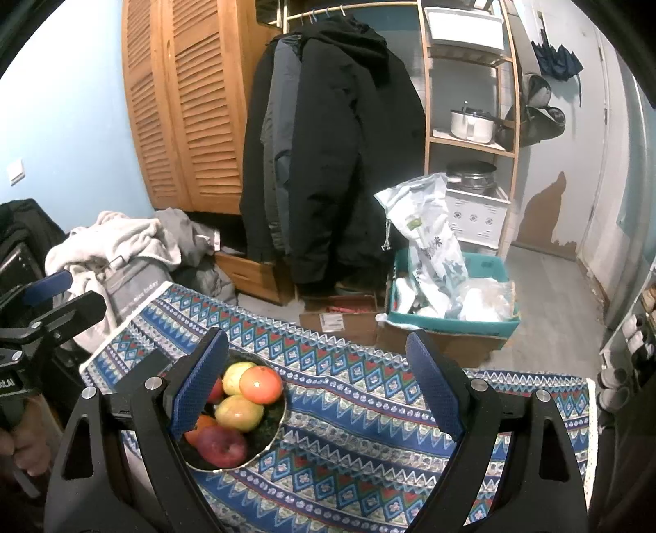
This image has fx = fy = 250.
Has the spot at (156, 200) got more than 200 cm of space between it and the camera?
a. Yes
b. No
b
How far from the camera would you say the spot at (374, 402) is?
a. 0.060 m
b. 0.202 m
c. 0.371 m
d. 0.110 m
c
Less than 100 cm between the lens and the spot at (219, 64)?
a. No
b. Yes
b
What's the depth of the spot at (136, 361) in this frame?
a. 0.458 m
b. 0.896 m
a
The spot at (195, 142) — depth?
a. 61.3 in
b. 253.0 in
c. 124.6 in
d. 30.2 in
d
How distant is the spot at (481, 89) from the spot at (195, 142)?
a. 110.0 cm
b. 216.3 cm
a
